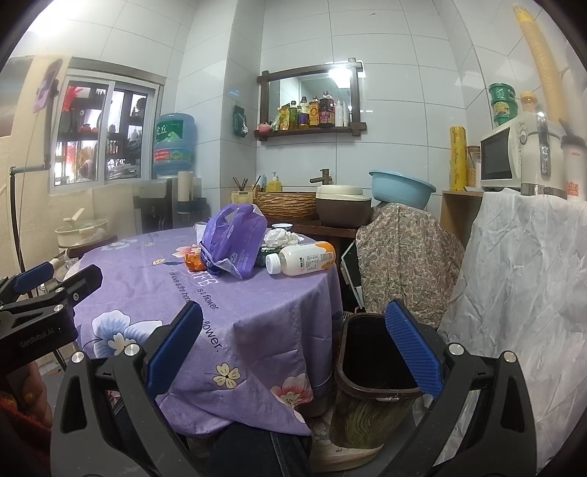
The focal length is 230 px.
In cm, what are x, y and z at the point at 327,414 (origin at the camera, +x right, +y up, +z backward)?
(10.1, -53.6, -52.5)

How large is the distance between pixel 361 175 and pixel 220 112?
953 mm

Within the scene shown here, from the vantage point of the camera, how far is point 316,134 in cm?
137.3

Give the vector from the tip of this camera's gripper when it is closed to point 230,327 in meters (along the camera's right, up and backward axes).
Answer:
(-0.085, -0.083, -0.146)

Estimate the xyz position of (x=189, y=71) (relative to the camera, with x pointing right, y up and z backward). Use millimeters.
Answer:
(-766, 1221, -1194)

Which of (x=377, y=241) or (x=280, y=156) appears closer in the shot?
(x=377, y=241)

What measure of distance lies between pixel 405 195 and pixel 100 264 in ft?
3.735

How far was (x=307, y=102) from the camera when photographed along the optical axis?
50.23 inches

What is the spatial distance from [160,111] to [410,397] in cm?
188.5

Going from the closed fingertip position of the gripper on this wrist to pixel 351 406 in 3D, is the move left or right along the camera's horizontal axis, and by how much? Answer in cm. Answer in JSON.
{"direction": "right", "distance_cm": 11.3}

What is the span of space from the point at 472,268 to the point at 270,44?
1.973 meters

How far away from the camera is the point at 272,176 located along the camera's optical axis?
1551mm

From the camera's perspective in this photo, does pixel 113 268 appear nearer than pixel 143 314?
No

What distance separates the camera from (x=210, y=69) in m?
1.125

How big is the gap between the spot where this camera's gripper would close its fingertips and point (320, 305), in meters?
0.304

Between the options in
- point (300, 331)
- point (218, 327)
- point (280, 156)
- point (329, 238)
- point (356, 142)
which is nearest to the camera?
point (218, 327)

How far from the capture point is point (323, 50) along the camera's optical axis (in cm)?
119.5

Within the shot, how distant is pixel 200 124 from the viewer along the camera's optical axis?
48.58 inches

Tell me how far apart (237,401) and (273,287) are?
212 mm

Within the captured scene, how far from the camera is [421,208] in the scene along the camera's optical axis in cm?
92.8

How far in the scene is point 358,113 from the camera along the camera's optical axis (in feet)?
4.010

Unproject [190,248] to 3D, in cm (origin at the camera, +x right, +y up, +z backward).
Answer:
(-30.8, -3.4, -62.0)

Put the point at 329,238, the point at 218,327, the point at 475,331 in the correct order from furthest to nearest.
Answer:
the point at 329,238, the point at 475,331, the point at 218,327

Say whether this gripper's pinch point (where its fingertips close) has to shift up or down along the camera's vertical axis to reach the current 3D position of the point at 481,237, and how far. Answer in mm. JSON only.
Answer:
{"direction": "up", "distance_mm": 35}

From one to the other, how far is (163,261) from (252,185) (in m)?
1.150

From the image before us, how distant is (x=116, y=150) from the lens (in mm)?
1074

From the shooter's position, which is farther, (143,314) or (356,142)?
(356,142)
